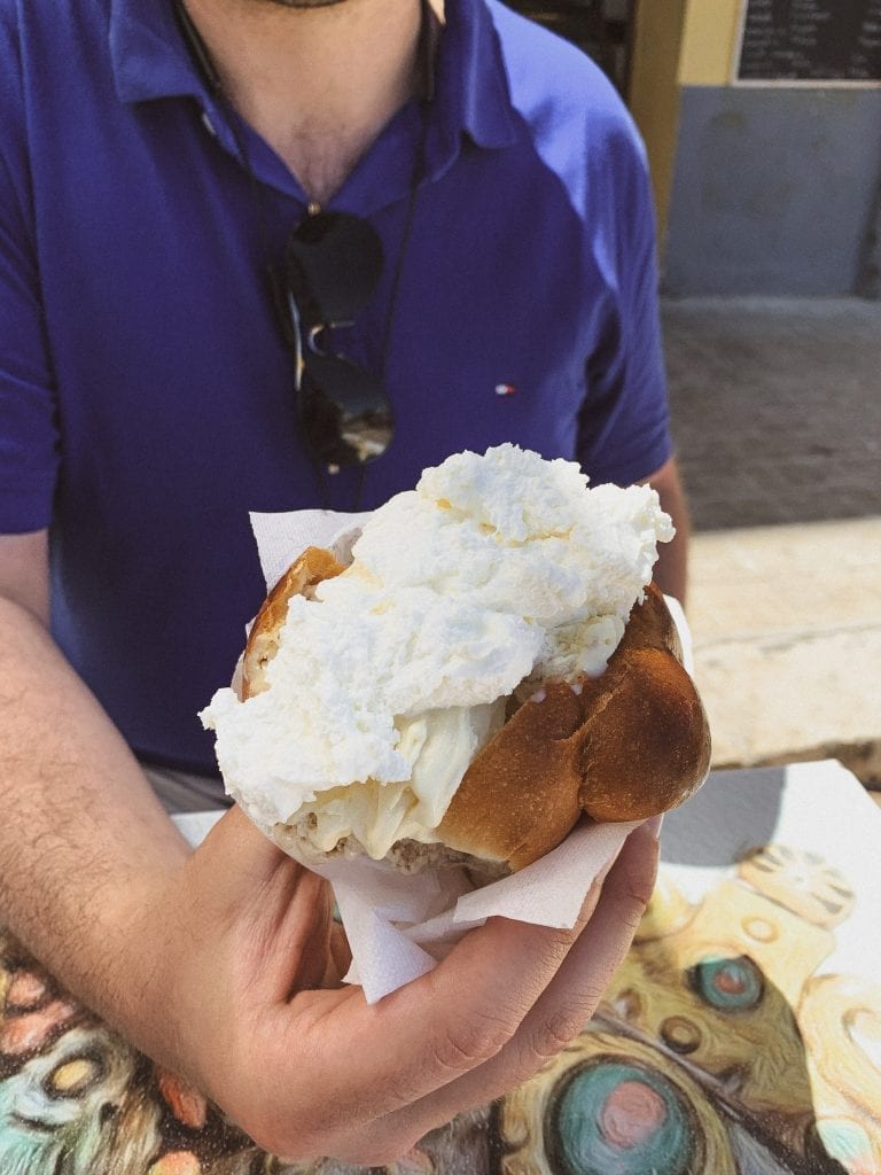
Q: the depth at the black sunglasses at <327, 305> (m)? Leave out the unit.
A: 0.801
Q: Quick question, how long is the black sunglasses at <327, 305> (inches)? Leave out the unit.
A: 5.1
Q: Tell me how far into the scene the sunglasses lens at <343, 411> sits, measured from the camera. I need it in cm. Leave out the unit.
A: 79.8
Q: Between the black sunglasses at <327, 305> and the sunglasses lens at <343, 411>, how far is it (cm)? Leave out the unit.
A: 5.6
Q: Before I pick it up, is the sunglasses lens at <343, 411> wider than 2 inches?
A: yes
